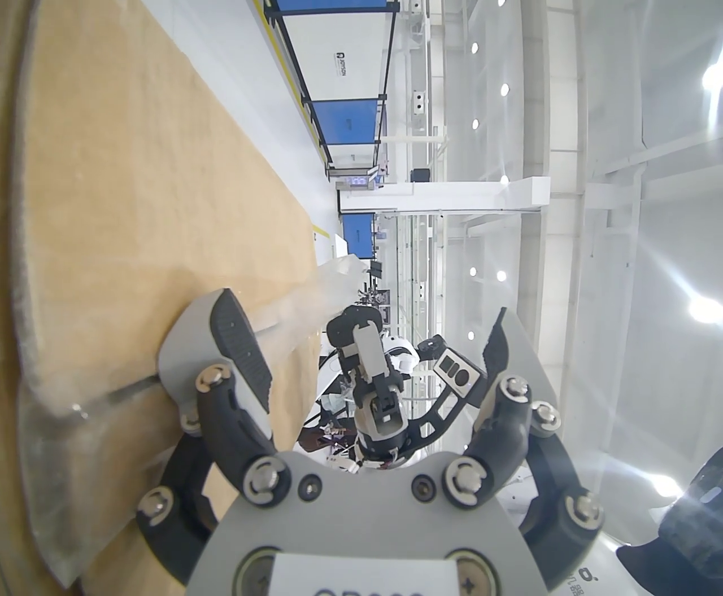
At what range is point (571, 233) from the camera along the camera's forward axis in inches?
272.30

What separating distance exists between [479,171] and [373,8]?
666.8 cm

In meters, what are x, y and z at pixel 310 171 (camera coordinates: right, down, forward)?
(-0.900, -1.978, 4.169)

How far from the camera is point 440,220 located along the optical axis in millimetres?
8822

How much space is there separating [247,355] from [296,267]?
17.9 cm

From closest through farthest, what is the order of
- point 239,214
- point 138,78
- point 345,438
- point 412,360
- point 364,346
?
point 138,78
point 239,214
point 364,346
point 412,360
point 345,438

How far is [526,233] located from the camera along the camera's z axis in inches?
304.84

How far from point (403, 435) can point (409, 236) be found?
9049mm

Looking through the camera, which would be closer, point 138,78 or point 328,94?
point 138,78

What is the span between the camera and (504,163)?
740.5 cm

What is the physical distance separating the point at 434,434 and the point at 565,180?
8.740 metres

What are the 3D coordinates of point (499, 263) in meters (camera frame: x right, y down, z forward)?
(3.932, -1.052, 8.076)

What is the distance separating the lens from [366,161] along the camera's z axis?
233.01 inches

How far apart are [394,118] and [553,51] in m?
4.142

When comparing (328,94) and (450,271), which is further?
(450,271)

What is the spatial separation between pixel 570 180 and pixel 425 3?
5.826 m

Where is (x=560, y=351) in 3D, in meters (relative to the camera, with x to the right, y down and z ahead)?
(5.246, 1.475, 7.234)

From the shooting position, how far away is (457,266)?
8.981m

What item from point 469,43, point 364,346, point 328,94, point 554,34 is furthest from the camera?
point 469,43

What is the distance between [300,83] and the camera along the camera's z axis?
3209 millimetres

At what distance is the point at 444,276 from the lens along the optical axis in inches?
356.19

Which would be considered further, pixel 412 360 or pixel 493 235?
pixel 493 235

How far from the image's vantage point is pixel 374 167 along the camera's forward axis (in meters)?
6.222
